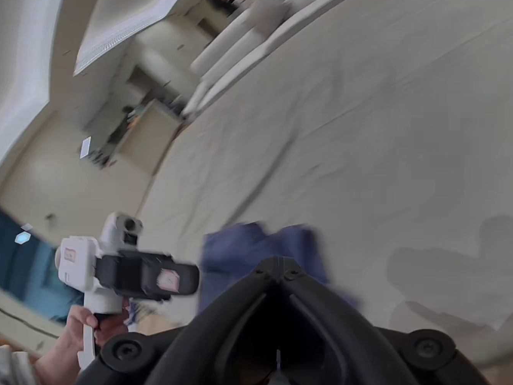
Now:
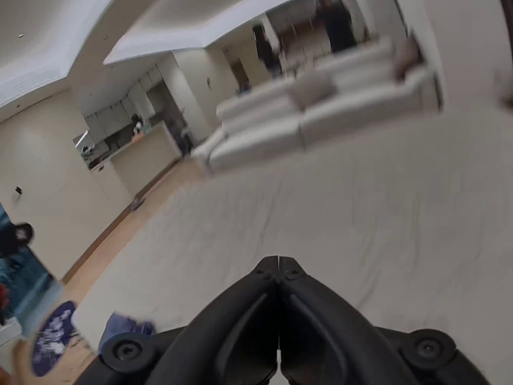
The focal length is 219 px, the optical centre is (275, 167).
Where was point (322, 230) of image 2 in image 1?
[262, 112]
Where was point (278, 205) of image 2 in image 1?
[234, 113]
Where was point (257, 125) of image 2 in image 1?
[232, 66]
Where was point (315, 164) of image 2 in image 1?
[265, 69]
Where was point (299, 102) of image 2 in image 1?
[264, 31]
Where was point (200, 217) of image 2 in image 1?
[184, 154]
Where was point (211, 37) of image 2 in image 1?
[166, 8]
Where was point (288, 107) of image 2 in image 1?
[255, 39]
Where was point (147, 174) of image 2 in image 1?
[154, 153]
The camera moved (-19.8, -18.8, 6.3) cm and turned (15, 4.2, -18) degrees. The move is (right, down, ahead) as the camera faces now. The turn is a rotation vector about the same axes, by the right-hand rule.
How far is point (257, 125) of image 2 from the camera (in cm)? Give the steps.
Match in image 1: (232, 66)
Lens distortion: too large to triangulate
Depth ≈ 265.7 cm
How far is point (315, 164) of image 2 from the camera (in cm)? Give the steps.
Match in image 1: (265, 69)
Lens distortion: too large to triangulate
Depth ≈ 97.4 cm
